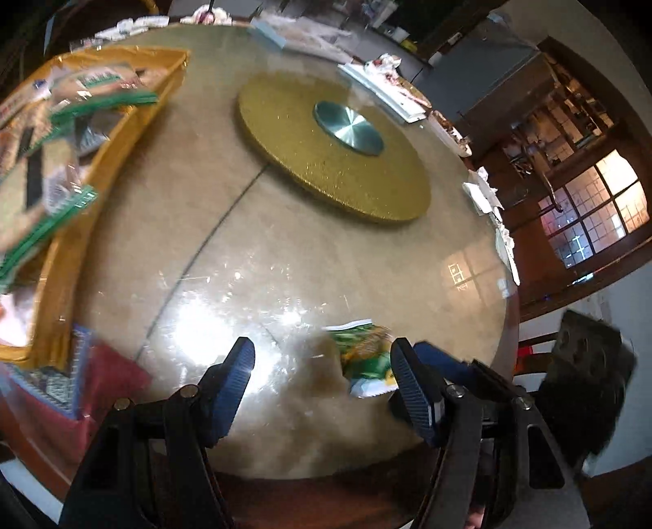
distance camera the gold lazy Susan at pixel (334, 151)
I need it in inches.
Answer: 11.0 inches, roughly.
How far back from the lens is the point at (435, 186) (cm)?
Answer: 42.7 centimeters or so.
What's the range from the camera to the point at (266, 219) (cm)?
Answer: About 22.1 centimeters from the camera.
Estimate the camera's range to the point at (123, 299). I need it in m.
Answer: Around 0.134 meters.
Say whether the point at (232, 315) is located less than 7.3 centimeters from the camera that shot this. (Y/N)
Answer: N
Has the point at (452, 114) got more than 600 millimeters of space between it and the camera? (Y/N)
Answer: Y
